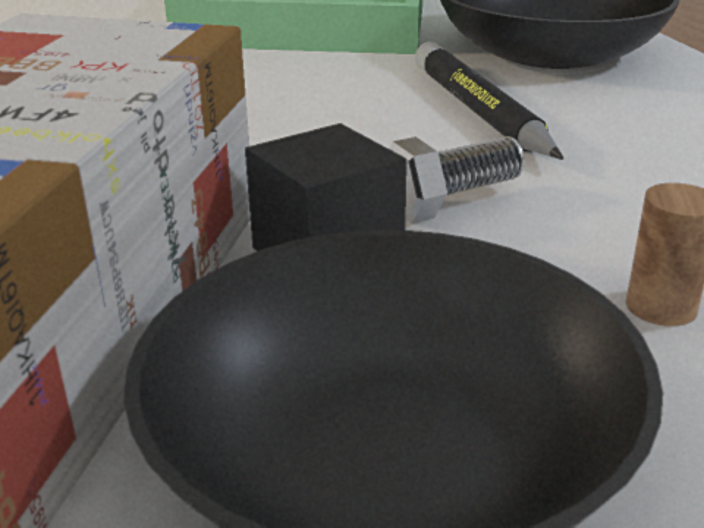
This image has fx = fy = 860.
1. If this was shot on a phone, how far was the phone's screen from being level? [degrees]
59
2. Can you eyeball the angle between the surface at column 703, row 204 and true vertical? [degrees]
90
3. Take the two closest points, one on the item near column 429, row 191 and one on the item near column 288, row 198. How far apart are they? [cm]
1.5
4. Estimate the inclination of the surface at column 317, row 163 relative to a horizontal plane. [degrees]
0
